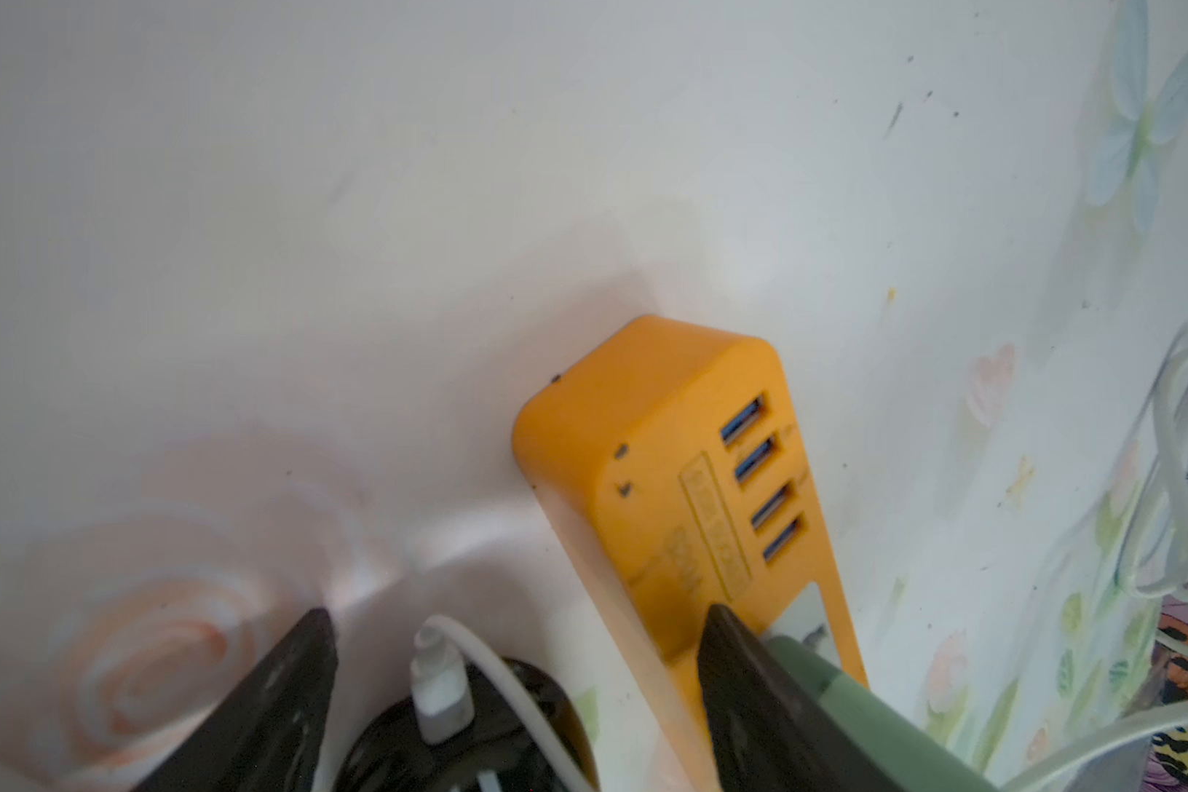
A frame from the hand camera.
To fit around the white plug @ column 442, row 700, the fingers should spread 0.4 inches.
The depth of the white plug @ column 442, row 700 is 3.7 inches.
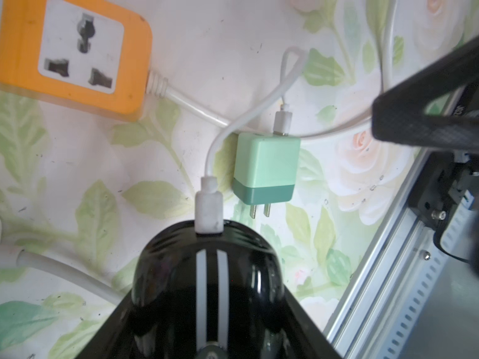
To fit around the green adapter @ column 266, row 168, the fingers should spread 1.7 inches.
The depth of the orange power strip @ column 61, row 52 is 3.9 inches.
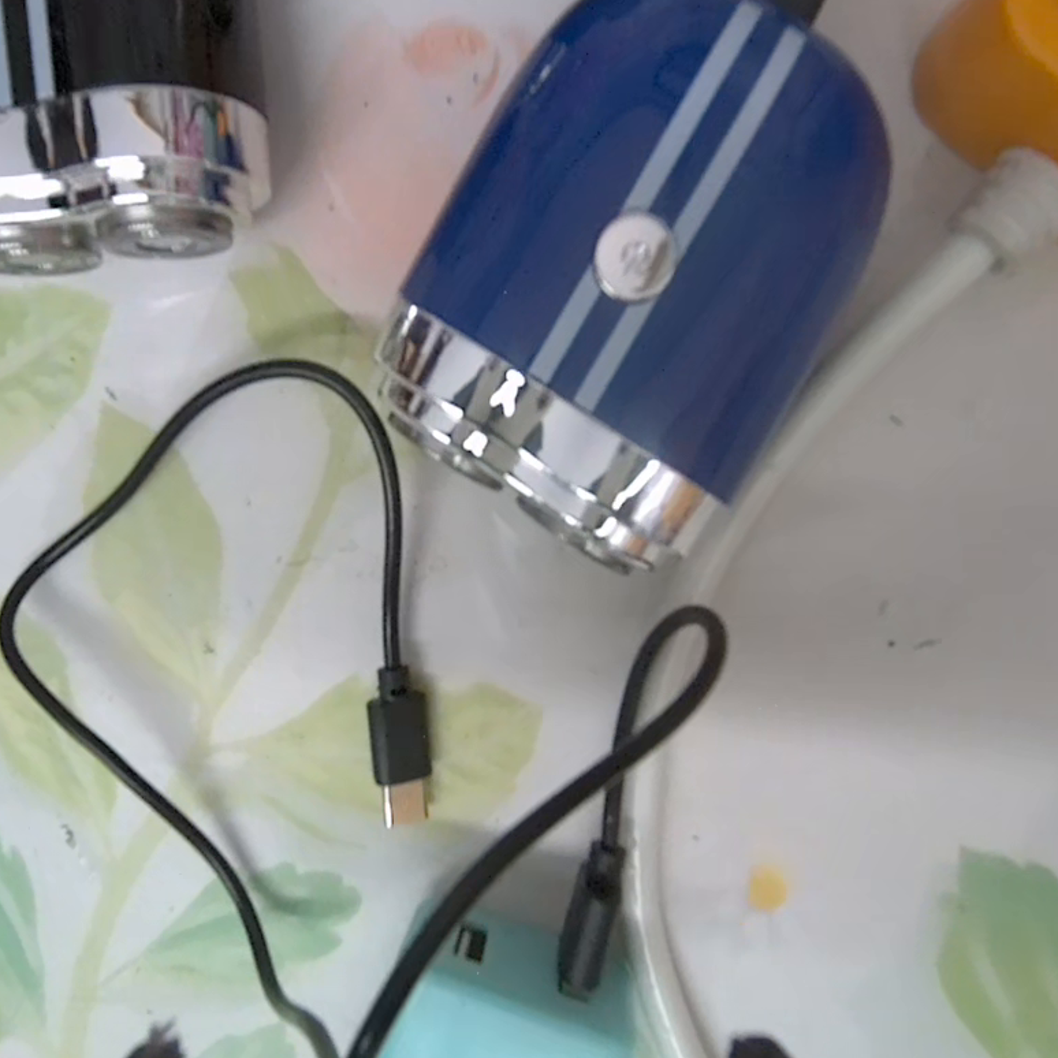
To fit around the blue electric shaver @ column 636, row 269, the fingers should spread 2.1 inches.
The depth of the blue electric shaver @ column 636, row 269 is 4.7 inches.
